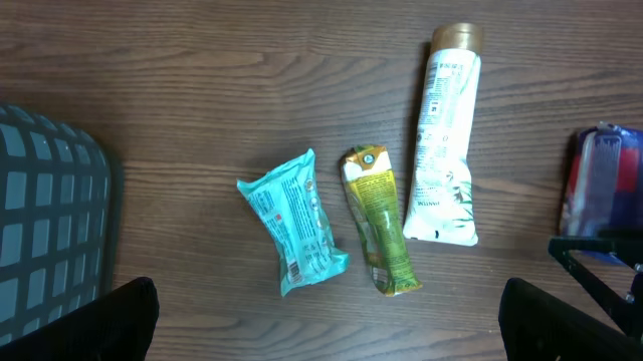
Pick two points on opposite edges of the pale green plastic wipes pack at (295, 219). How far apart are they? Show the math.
True size ~ 12.0 cm
Edge pixels: (275, 168), (321, 281)
Size in the image = sqrt((321 - 275)**2 + (281 - 168)**2) = 122 px
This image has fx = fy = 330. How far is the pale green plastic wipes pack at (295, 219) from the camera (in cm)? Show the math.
Distance from the camera = focal length * true size / size in the image = 330 * 12.0 / 122 = 32.5 cm
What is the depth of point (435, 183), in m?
0.301
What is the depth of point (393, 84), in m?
0.346
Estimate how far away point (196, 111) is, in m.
0.351
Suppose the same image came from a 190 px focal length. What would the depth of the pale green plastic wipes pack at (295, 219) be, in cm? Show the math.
Distance from the camera = focal length * true size / size in the image = 190 * 12.0 / 122 = 18.7 cm
